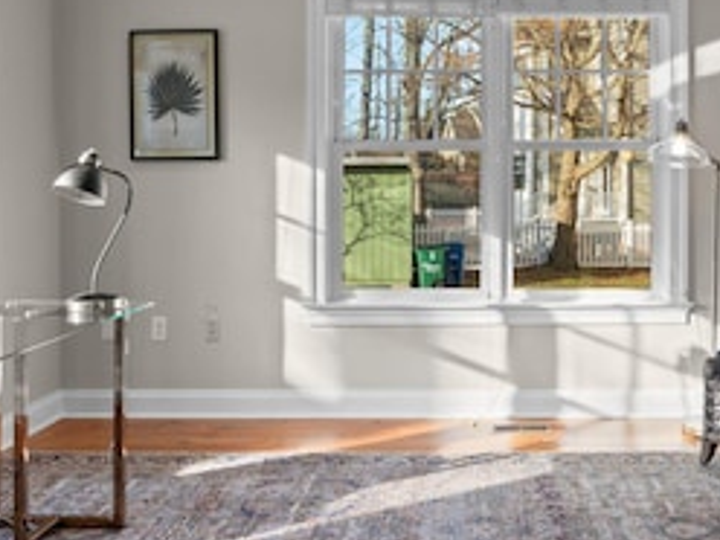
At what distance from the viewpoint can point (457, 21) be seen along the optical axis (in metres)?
4.72

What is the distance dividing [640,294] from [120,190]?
2500 millimetres

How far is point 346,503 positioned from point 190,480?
66cm

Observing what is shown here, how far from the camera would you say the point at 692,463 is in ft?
13.1

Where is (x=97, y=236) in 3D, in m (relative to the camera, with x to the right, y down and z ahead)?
(-1.22, -0.17, 4.96)

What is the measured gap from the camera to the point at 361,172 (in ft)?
16.1

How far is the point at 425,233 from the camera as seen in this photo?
16.1 feet

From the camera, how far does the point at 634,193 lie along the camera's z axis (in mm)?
4760

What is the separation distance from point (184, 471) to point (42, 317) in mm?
1015

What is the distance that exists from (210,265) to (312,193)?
59cm

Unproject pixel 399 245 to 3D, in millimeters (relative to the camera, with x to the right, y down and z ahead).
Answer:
(200, -127, 4934)

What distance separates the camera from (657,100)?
463 centimetres

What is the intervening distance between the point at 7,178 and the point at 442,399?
214 centimetres

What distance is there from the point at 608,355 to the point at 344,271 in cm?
132

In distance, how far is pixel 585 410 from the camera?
4.76 metres

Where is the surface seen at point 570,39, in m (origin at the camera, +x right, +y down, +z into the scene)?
(1.01, -1.10, 4.70)

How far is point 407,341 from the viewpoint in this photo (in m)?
4.84

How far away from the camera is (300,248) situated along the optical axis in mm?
4862
